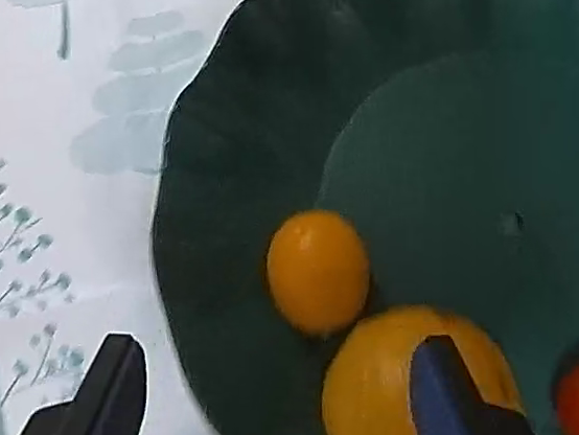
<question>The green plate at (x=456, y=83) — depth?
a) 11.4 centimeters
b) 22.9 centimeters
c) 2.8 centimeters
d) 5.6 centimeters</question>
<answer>b</answer>
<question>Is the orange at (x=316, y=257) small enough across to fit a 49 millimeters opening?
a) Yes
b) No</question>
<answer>a</answer>
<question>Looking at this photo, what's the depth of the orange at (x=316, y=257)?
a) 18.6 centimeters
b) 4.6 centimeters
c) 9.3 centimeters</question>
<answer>a</answer>
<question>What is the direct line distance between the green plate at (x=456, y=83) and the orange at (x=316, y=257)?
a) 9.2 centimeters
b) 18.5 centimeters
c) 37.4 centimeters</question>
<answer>a</answer>
